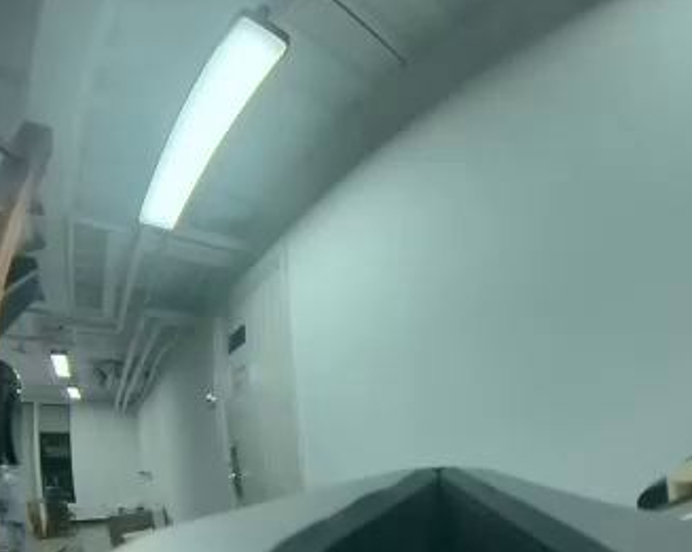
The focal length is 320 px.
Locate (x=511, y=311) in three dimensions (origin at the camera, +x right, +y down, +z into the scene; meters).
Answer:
(0.291, 0.060, 0.512)

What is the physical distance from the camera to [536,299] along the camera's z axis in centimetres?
48.3

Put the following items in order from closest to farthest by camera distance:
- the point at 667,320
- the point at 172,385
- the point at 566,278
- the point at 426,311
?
the point at 667,320, the point at 566,278, the point at 426,311, the point at 172,385

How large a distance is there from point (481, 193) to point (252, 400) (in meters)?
0.988

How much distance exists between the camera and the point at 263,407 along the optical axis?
1.047 metres

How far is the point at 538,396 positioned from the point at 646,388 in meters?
0.182

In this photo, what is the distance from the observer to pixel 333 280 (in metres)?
0.867

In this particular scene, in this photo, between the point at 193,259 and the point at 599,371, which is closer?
the point at 599,371

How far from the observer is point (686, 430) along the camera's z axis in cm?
26.3

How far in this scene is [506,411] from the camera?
0.482 meters

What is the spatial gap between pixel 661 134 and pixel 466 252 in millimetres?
426

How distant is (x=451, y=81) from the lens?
703mm

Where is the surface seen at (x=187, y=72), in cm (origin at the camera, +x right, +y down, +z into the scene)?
(-47.9, -58.3, 86.4)

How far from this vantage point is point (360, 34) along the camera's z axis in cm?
85.7

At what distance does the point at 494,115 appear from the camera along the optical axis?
0.603 meters

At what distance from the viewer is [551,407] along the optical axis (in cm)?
42.9

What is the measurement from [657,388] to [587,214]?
315 millimetres

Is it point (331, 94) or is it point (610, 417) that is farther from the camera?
point (331, 94)

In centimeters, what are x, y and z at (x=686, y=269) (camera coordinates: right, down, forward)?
(50.4, -2.9, 31.1)

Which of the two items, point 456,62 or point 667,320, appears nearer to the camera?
point 667,320

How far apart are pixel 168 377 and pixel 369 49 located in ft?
6.245

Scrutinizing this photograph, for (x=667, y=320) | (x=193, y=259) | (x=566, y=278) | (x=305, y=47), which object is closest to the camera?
(x=667, y=320)

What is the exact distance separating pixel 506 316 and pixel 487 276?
0.087m
